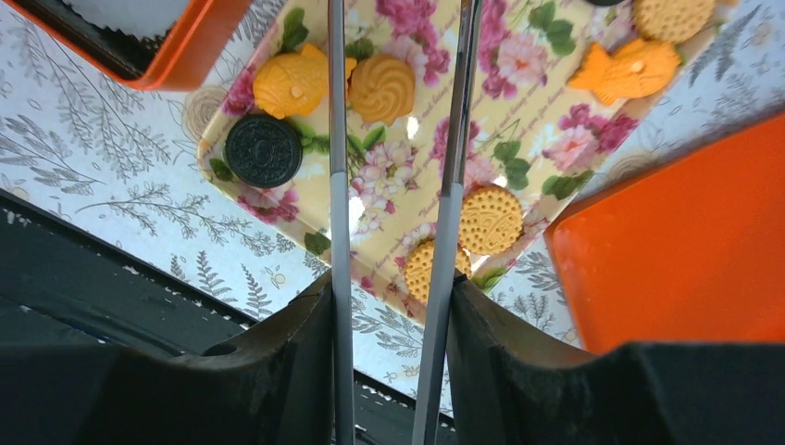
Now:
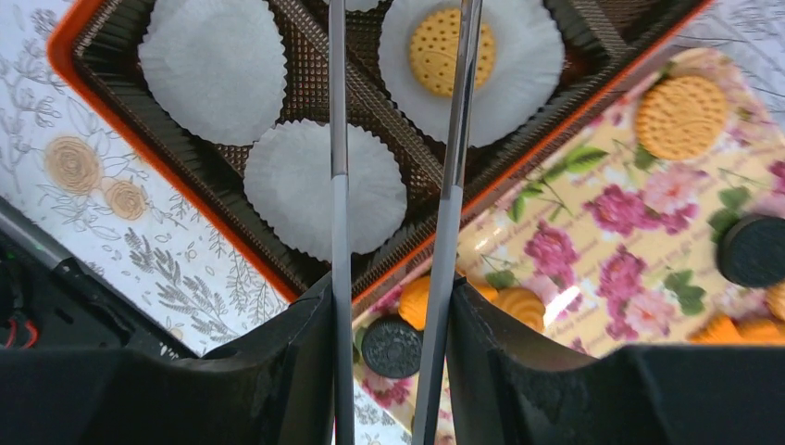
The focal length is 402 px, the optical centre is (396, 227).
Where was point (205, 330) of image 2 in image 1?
[52, 182]
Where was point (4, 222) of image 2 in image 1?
out of view
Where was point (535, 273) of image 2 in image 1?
[393, 33]
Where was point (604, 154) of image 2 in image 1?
out of view
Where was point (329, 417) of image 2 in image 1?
on the gripper
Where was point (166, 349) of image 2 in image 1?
[13, 215]
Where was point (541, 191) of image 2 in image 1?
out of view
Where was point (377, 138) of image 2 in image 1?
out of view
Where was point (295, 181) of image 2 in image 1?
out of view
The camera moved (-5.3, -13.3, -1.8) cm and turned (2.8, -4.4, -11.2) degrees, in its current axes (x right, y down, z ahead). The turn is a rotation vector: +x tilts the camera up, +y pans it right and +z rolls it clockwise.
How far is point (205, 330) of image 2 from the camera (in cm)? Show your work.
Match in image 1: (52, 182)
Lens distortion: small
Corrected for the turn = (52, 182) rotated by (-2.8, 4.4, 11.2) degrees = (117, 145)
Parallax in y = 145 - 330 = -185 px
Pixels from centre = 145 - 227 = -82 px
Depth = (focal length * move down - pixels from centre * move ahead) / parallax = (402 * (-13.3) - (-82) * (-1.8)) / (-185) = (-5346.6 - 147.6) / (-185) = -5494.2 / (-185) = 29.7 cm
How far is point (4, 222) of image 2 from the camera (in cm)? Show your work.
Match in image 1: out of view, so can't triangulate
Depth by eye ≈ 27.9 cm
